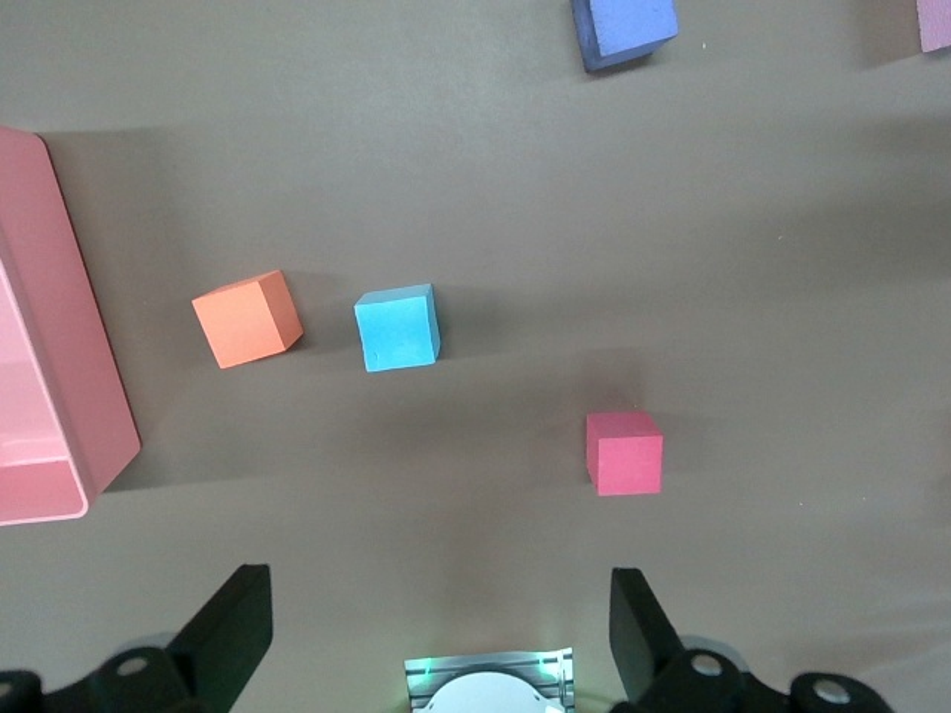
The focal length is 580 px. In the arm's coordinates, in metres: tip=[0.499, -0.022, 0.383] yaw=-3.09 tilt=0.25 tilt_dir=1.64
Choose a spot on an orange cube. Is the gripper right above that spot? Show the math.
Orange cube: at (248, 320)
Spot straight below the gripper: (466, 291)
Offset right in the image ≈ -0.179 m
Offset up in the image ≈ -0.007 m
Image right, in the arm's axes = (cos(yaw), sin(yaw)) = (cos(-3.09), sin(-3.09)) = (-0.999, -0.052)
Image up, in the arm's axes = (-sin(yaw), cos(yaw)) = (0.052, -0.999)
Move = offset right * image right + offset up * image up = -0.179 * (-0.999, -0.052) + (-0.007) * (0.052, -0.999) = (0.178, 0.016) m
New position = tip + move = (0.499, -0.022) + (0.178, 0.016) = (0.677, -0.006) m
Length of the move = sqrt(0.178^2 + 0.016^2) = 0.179 m
Lined up (within 0.02 m)? 0.179 >= 0.02, so no
